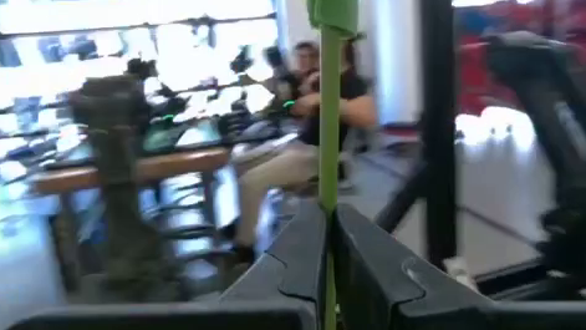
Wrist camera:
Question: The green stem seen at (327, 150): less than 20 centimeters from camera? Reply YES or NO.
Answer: YES

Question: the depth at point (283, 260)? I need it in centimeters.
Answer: 7.3 centimeters

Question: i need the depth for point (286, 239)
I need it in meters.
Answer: 0.083 meters

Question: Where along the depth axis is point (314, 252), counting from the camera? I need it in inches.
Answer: 3.0 inches

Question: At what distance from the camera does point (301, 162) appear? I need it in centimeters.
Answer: 234.6 centimeters

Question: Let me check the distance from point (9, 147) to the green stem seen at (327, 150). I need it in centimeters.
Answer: 410.3 centimeters

